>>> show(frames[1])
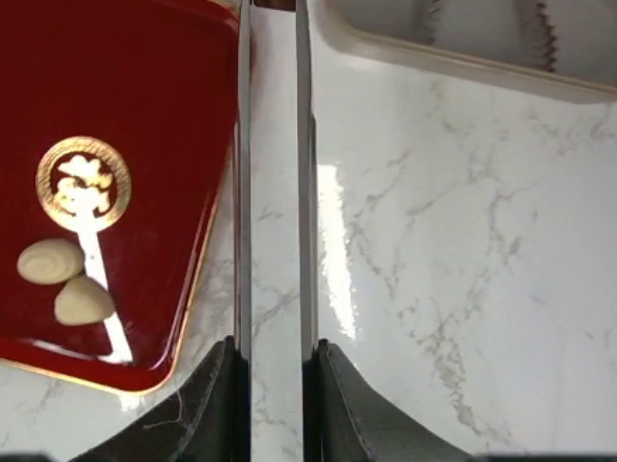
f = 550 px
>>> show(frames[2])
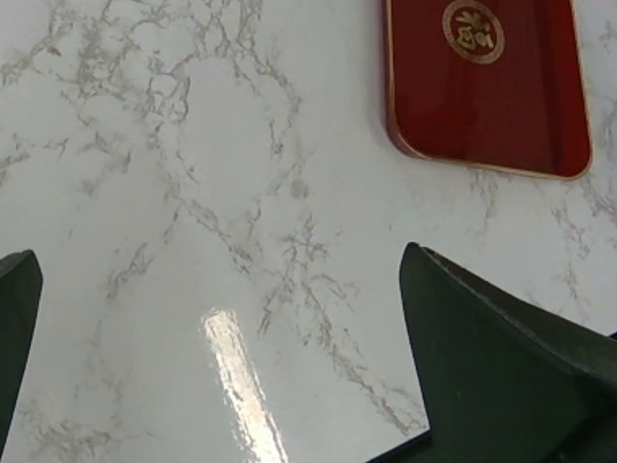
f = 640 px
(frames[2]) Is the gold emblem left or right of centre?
Right
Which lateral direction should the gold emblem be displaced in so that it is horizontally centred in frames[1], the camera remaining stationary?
Right
